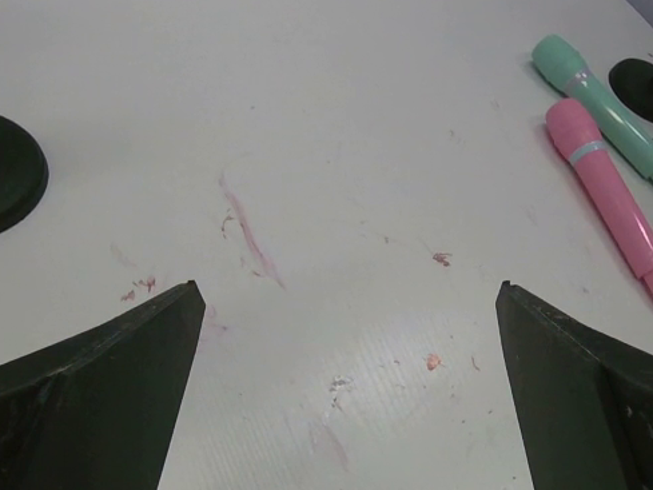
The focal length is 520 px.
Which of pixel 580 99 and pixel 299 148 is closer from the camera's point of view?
pixel 299 148

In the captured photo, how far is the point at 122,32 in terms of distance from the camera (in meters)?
0.493

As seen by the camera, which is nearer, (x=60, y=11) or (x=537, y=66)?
(x=60, y=11)

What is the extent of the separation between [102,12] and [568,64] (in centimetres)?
49.4

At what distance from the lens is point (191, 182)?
1.392 ft

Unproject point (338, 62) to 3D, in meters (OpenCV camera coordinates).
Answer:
(0.013, -0.190, 0.540)

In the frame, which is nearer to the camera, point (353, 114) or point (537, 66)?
point (353, 114)

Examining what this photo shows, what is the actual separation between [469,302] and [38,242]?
321mm

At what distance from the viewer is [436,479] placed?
344mm

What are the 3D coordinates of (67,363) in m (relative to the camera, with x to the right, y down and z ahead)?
(-0.044, 0.020, 0.094)

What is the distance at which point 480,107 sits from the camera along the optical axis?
554mm

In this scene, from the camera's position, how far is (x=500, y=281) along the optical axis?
43.9 centimetres

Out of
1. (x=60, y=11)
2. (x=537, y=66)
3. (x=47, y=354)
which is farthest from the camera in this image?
(x=537, y=66)

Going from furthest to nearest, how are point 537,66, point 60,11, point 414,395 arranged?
point 537,66 → point 60,11 → point 414,395

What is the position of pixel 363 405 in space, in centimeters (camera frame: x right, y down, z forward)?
(2.6, 11.0, 36.0)

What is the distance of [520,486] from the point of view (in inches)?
13.86

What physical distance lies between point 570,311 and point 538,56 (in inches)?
12.71

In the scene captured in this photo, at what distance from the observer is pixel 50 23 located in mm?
479

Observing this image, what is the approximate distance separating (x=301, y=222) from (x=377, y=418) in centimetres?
16.3

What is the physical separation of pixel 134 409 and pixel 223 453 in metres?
0.234

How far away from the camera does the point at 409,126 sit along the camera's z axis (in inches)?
20.17

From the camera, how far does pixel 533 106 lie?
57.7 centimetres

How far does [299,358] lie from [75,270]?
6.43 inches
